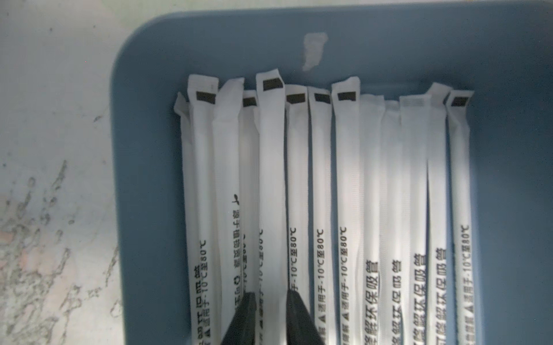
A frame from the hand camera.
Prompt: Going 20 mm along the direction the fingers point: short of the storage box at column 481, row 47 still? Format: JSON
Response: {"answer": true}

Prompt: right shift needed to reach the storage box? Format: JSON
Response: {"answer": true}

Prompt: In the image seen by the wrist camera, must the arm shift upward or downward to aim at the storage box? Format: JSON
Response: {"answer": "up"}

